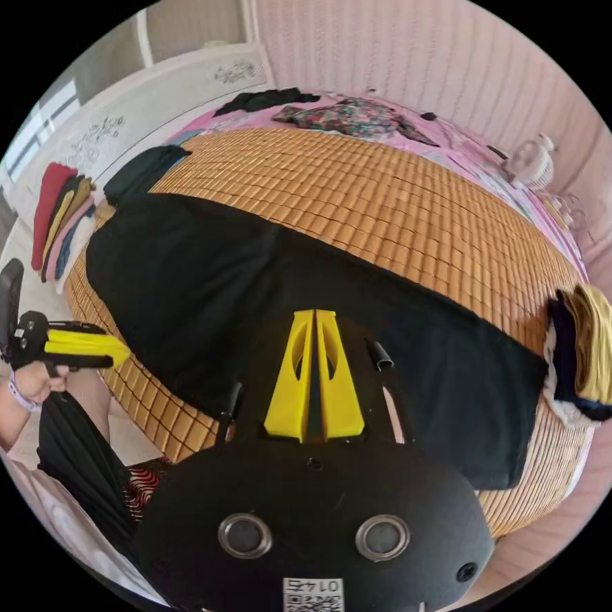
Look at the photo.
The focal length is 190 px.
Prompt: Which of these is closer to the viewer: point (x=414, y=401) or point (x=396, y=319)?
Response: point (x=414, y=401)

Prompt: For this image, determine the depth of point (x=398, y=318). (Unit: centimetres)
Response: 21.9

Prompt: What depth would a depth sensor at the camera report for point (x=399, y=273)? (Unit: centimetres)
Response: 25.5

